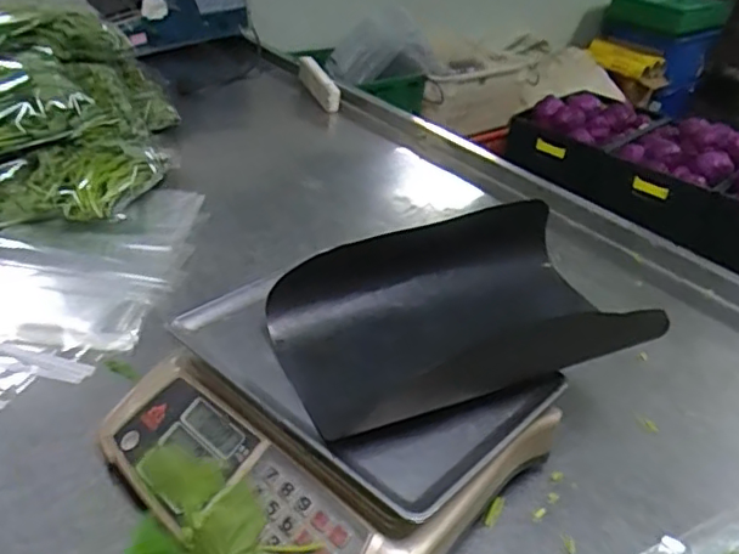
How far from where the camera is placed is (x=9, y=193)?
96.7cm

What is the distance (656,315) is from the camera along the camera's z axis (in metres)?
0.67

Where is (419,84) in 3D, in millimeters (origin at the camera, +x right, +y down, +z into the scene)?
(187, -714, 2523)

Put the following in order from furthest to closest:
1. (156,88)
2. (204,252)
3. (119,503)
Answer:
(156,88) → (204,252) → (119,503)

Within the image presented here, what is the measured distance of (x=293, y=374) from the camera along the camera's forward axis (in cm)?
65.6

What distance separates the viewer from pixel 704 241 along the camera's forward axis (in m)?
2.16

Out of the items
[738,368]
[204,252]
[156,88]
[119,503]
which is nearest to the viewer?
[119,503]

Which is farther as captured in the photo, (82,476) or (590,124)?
(590,124)

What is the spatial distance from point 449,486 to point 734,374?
52.4 centimetres

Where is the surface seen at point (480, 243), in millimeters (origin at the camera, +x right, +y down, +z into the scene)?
(125, -37, 762)

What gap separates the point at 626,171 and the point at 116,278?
6.315 feet

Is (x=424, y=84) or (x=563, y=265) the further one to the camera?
(x=424, y=84)

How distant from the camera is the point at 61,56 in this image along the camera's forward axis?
1.11 meters

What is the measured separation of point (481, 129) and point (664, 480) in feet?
7.45

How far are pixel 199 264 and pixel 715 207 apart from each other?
176.8 cm

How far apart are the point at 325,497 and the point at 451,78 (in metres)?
2.29

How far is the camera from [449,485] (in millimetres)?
553

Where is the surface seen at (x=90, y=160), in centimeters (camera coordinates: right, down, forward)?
(-43.0, -17.9, 104.9)

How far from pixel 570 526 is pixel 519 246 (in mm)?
309

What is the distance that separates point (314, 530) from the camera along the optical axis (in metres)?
0.56

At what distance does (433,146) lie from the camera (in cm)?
138.0

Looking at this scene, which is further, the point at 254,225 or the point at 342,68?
the point at 342,68

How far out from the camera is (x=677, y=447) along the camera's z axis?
76.5cm
